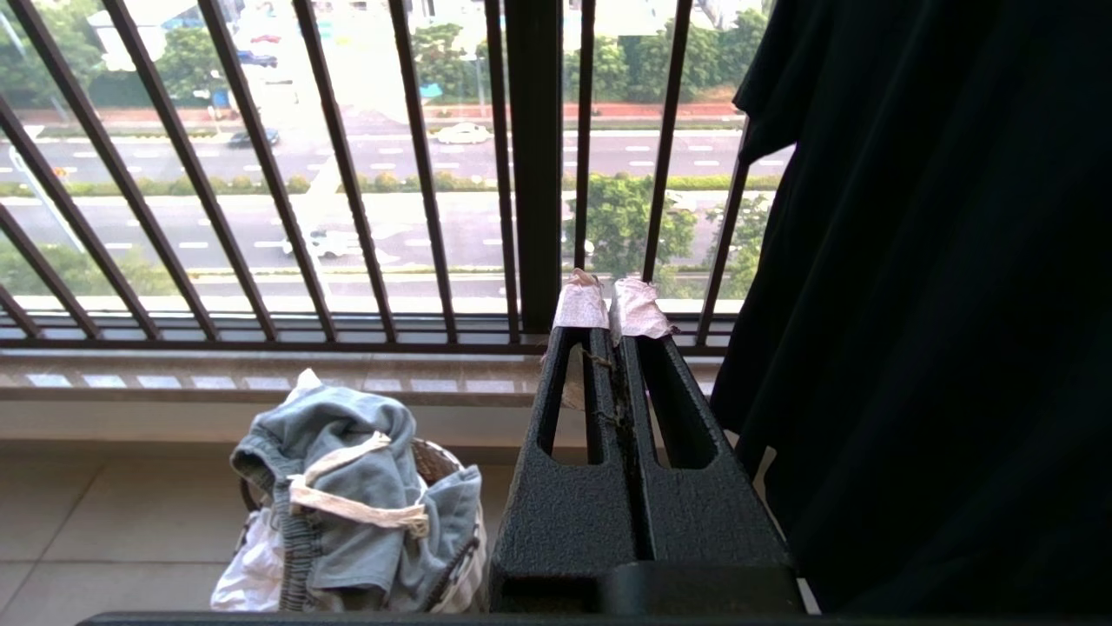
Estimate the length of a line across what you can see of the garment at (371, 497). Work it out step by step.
Actual size ≈ 29.1 cm
Edges: (272, 497), (477, 499)
Size in pixels = √((477 - 272)² + (499 - 497)²) = 205 px
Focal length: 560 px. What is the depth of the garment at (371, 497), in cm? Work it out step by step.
Distance = focal length × actual size / size in pixels = 560 × 29.1 / 205 = 79.5 cm
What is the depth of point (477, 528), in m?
0.861
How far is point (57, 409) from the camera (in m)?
1.228
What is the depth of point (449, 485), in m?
0.883
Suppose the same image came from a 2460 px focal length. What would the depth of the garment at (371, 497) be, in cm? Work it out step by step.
Distance = focal length × actual size / size in pixels = 2460 × 29.1 / 205 = 349.2 cm
